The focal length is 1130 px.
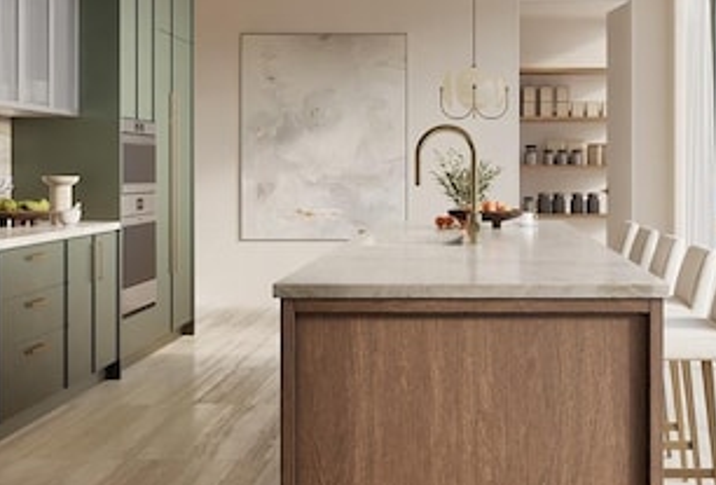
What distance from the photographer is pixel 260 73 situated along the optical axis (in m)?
9.83

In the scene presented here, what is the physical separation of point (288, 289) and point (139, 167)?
3998 mm

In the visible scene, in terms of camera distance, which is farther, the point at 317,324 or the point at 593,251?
the point at 593,251

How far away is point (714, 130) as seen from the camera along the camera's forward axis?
862 cm

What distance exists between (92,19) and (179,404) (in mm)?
2181

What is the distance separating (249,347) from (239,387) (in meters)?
1.36

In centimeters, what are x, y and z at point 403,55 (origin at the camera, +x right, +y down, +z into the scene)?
(40, -162, 973)

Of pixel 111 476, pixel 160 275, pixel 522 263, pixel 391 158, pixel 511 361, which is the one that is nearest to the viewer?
pixel 511 361

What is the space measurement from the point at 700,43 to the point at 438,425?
673 cm

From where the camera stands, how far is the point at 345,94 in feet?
32.0

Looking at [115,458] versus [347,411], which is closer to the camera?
[347,411]

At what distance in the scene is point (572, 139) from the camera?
35.6 feet

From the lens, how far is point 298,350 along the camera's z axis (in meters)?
2.85

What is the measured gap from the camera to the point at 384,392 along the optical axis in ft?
9.32

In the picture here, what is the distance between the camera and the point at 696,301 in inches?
154

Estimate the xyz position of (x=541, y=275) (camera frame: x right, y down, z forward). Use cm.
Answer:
(49, 9, 297)

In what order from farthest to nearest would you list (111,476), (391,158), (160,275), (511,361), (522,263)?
(391,158)
(160,275)
(111,476)
(522,263)
(511,361)

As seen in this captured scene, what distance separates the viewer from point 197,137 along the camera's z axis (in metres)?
9.92

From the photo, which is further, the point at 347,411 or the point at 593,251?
the point at 593,251

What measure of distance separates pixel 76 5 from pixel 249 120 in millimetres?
3665

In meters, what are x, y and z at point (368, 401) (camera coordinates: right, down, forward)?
(0.03, 0.39, 2.84)

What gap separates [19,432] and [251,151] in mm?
5036

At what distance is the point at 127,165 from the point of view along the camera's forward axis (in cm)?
641
